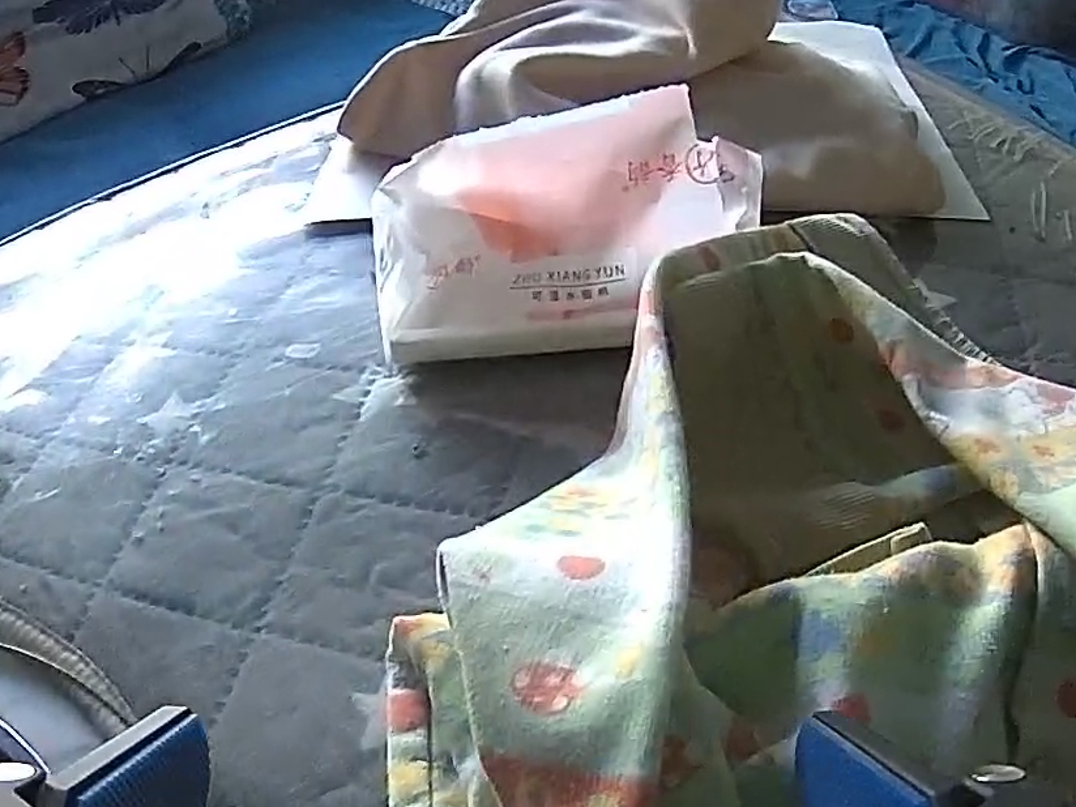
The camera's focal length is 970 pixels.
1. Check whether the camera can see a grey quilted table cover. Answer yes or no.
yes
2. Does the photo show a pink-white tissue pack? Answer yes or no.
yes
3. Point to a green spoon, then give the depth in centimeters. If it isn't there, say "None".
None
